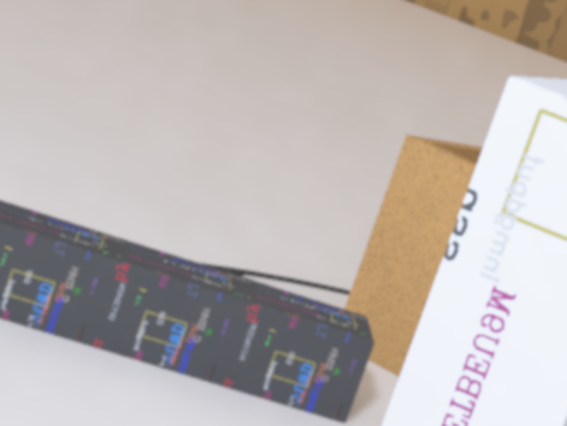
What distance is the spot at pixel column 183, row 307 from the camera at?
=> Around 0.81 m.
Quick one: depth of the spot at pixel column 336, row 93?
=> Around 2.04 m.
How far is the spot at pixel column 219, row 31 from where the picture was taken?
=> Around 2.25 m.
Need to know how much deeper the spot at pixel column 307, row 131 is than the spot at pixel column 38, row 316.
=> Around 0.87 m.
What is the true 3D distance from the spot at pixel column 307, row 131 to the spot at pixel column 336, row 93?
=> Around 0.37 m.
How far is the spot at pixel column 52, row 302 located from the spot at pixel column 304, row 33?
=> Around 1.83 m.
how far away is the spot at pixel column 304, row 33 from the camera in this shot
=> Around 2.61 m.
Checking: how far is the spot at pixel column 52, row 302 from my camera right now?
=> Around 0.81 m.
